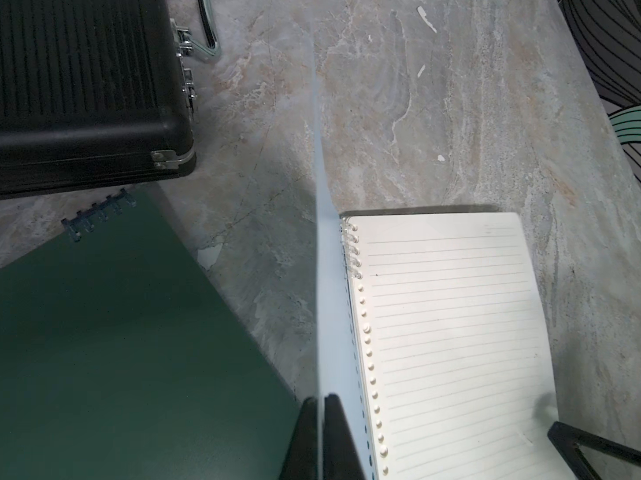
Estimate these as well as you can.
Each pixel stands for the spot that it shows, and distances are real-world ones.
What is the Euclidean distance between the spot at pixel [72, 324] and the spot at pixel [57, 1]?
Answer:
18.3 cm.
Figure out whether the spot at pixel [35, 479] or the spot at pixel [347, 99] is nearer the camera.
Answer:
The spot at pixel [35, 479].
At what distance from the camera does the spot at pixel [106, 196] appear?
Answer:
20.8 cm.
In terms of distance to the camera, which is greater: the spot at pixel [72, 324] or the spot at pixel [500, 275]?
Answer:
The spot at pixel [500, 275].
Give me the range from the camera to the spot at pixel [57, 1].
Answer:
17.5 cm.
